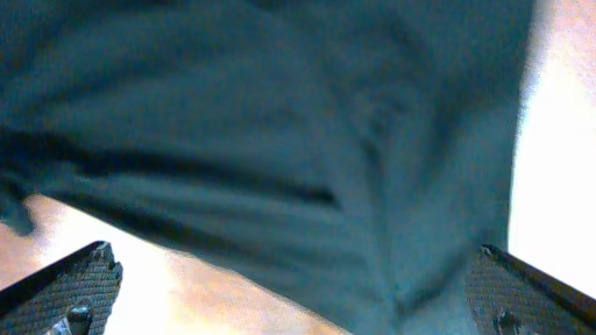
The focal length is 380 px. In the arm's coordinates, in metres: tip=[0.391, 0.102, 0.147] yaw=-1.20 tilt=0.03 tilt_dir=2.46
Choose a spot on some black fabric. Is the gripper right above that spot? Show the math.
Black fabric: at (231, 78)
Where the gripper would land: (299, 72)
Error right in the picture ≈ -0.044 m
Error up in the picture ≈ -0.005 m
Picture right, in the arm's axes = (cos(yaw), sin(yaw)) = (cos(-1.20), sin(-1.20)) = (0.362, -0.932)
Picture up, in the arm's axes = (-sin(yaw), cos(yaw)) = (0.932, 0.362)
Move = error right × picture right + error up × picture up = -0.044 × (0.362, -0.932) + (-0.005) × (0.932, 0.362) = (-0.021, 0.039) m
New position = tip + move = (0.391, 0.102) + (-0.021, 0.039) = (0.370, 0.141) m
Length of the move = √((-0.021)² + 0.039²) = 0.044 m
Lined up (within 0.02 m)? 0.044 ≥ 0.02, so no
